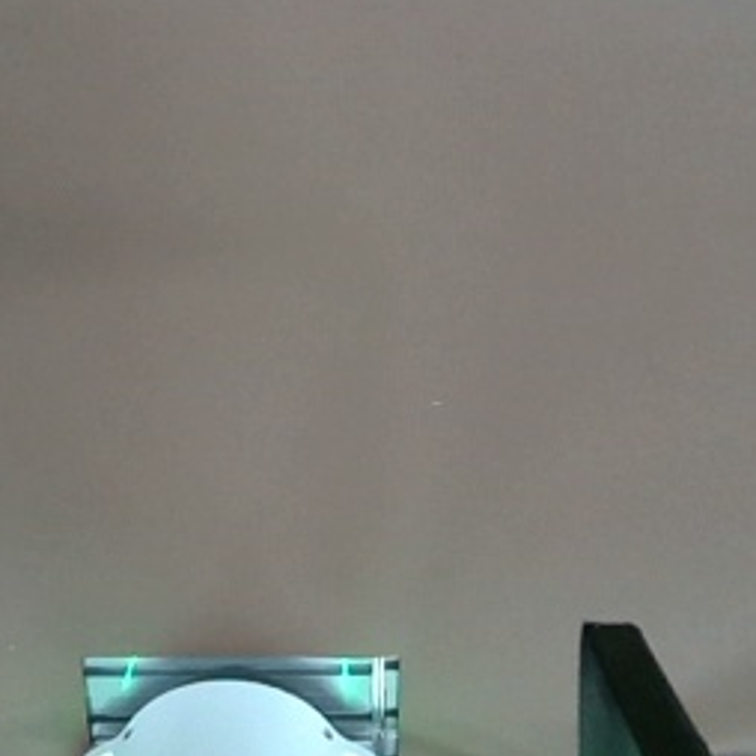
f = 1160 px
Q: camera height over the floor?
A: 56.1 cm.
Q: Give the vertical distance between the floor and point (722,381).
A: 0.0 cm.
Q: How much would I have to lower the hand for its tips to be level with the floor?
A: 43.1 cm.
